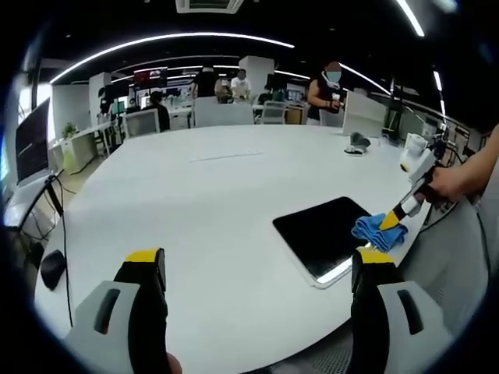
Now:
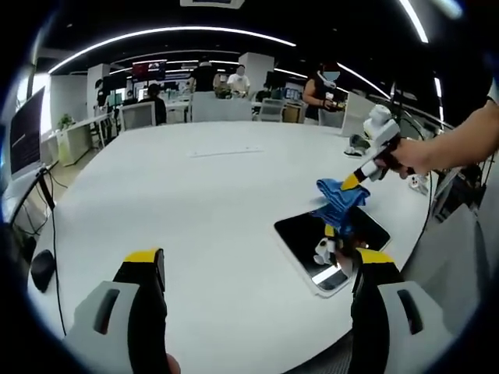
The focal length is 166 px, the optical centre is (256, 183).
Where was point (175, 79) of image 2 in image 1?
[176, 85]
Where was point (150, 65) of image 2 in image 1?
[151, 72]
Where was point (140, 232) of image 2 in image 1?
[147, 232]
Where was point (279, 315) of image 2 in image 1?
[277, 306]
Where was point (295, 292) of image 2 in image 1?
[293, 285]
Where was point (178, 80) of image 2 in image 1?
[180, 86]
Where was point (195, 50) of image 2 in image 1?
[195, 56]
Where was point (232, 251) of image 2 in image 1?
[233, 247]
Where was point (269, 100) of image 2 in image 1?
[271, 102]
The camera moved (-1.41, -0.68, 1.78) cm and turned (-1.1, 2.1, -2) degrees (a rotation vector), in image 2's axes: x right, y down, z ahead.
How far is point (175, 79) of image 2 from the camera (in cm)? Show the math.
In image 1: (176, 85)
Lens distortion: too large to triangulate
Estimated depth ≈ 359.5 cm
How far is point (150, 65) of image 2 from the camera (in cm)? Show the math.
In image 1: (151, 72)
Lens distortion: too large to triangulate
Estimated depth ≈ 172.9 cm
